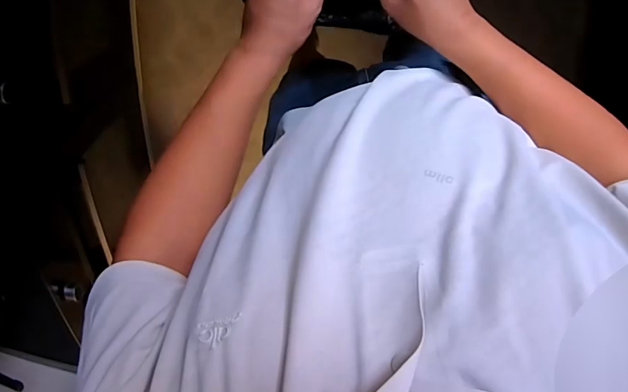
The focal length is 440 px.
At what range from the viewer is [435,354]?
179 millimetres

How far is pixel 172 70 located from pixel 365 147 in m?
1.17

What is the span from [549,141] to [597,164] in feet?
0.18

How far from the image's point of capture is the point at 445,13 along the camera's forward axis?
14.14 inches

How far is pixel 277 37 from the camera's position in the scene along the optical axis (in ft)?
1.27

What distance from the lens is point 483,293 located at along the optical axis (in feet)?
0.63

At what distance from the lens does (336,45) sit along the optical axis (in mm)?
1258

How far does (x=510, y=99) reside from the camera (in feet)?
1.20

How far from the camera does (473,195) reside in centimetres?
24.2

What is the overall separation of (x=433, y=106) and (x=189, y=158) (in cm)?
21.6

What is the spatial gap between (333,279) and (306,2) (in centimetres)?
28.4

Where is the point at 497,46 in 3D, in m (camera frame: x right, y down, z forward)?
(0.170, -0.135, 0.360)

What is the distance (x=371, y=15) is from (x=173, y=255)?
0.38 metres

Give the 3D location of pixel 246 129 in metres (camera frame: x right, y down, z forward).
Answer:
(-0.064, -0.062, 0.404)

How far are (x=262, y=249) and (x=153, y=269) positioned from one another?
0.13m

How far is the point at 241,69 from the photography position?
0.39 m

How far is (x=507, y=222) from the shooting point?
22.0cm

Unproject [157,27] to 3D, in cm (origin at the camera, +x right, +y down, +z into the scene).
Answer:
(-48.7, -49.4, 119.6)
